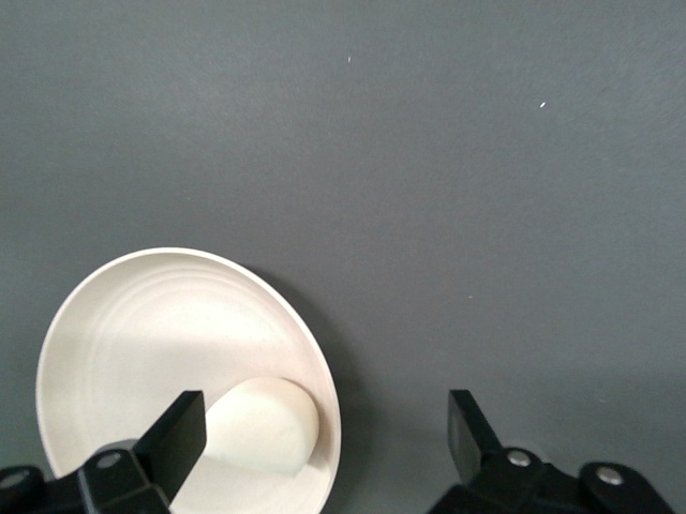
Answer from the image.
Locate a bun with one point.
(264, 424)
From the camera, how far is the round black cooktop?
I can't answer that: there isn't a round black cooktop in the photo.
